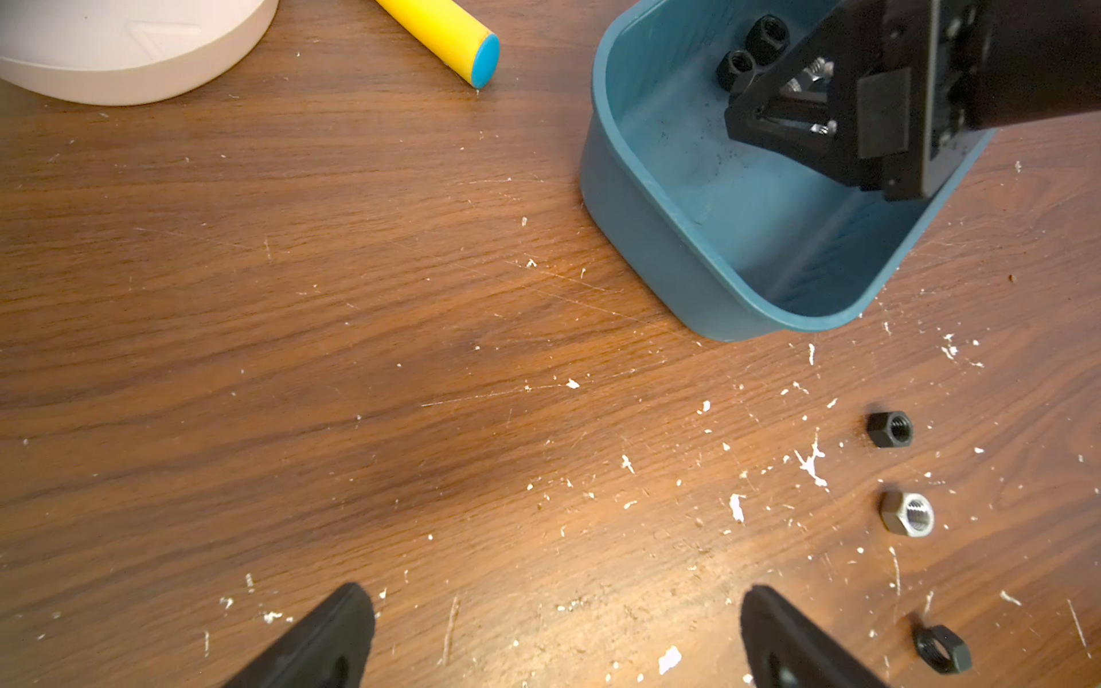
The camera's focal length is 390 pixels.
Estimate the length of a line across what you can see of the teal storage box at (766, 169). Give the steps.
Actual size ≈ 16.3 cm
Endpoints: (605, 35), (892, 273)
Size in the image = √((892 − 605)² + (273 − 35)²) = 373 px
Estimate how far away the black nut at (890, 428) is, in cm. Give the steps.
Actual size ≈ 2.7 cm
Endpoints: (867, 430), (913, 428)
Size in the image = √((913 − 867)² + (430 − 428)²) = 46 px
Depth = focal length × actual size ÷ size in the image = 390 × 2.7 ÷ 46 = 22.9 cm
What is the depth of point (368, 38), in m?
0.22
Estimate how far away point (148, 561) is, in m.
0.16
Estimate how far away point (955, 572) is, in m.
0.24
